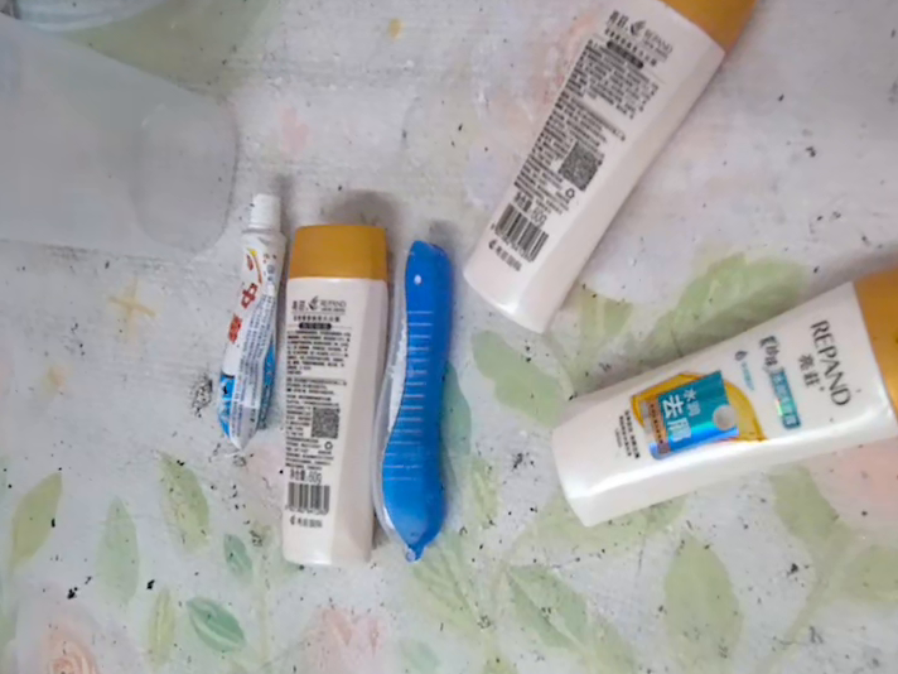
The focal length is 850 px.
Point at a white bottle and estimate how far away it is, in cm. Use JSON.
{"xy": [674, 18], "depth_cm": 25.2}
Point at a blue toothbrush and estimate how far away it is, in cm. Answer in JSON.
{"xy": [413, 448], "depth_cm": 30.9}
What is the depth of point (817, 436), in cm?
23.8
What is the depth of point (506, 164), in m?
0.307
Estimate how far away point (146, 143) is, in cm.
32.5
